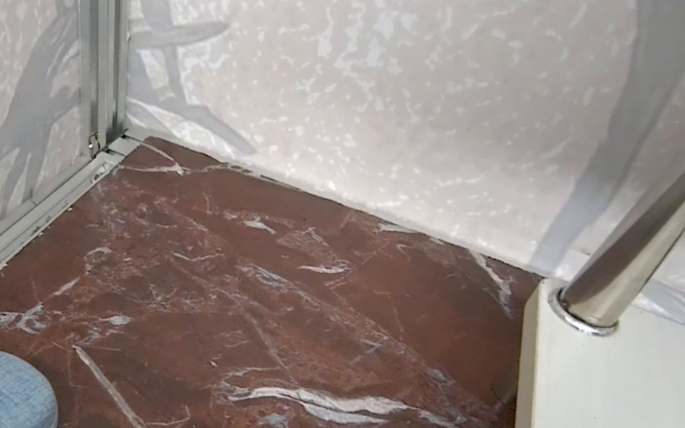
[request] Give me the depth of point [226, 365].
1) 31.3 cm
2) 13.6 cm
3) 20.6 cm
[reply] 1
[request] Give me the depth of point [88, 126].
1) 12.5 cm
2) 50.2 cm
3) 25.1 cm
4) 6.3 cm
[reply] 2
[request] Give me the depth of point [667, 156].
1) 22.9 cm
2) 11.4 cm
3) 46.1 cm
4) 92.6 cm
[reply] 3
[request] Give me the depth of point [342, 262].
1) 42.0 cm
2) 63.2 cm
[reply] 1
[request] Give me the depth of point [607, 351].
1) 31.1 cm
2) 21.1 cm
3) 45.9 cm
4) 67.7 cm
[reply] 1
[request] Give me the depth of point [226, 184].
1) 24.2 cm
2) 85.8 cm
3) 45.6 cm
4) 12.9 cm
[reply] 3
